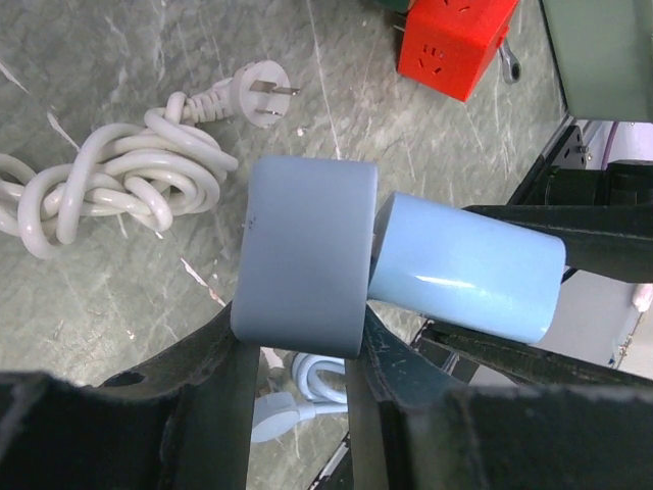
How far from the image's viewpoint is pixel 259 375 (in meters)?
0.307

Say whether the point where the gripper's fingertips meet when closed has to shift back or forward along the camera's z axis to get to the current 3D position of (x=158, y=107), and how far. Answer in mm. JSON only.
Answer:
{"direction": "forward", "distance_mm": 72}

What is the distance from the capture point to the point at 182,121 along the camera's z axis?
237 mm

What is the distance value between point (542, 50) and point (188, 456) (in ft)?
1.820

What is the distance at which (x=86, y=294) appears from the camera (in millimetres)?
228

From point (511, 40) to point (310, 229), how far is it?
1.490 ft

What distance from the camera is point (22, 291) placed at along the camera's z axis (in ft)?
0.689

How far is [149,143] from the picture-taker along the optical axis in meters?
0.206

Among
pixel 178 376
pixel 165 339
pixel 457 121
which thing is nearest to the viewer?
pixel 178 376

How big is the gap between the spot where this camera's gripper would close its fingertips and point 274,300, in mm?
61

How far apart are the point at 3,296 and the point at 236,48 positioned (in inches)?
7.16

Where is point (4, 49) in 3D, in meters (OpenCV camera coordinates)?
(-0.143, -0.087, 0.192)

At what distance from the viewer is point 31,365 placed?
0.710 ft

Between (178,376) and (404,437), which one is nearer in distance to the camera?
(404,437)

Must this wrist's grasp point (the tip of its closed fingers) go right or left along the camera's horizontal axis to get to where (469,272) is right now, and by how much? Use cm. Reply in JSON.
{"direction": "right", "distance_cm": 3.9}

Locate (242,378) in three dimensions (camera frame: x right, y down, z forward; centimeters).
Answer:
(-2.2, 3.5, 11.7)

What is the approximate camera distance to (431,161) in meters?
0.393

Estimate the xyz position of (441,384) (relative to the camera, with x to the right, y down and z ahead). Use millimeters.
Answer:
(20, 24, 75)

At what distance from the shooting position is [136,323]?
0.812ft

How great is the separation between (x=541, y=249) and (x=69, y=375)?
0.234m

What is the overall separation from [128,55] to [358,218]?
195 millimetres

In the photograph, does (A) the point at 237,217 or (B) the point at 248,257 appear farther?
(A) the point at 237,217

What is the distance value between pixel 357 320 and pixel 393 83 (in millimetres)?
299

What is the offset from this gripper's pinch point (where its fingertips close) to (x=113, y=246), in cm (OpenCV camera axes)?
(-10.7, -1.8, 8.5)

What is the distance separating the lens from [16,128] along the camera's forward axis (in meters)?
0.200

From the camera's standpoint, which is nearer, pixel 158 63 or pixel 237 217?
pixel 158 63

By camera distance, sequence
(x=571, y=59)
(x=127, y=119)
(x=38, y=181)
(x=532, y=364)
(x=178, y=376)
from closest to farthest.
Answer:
(x=178, y=376)
(x=532, y=364)
(x=38, y=181)
(x=127, y=119)
(x=571, y=59)
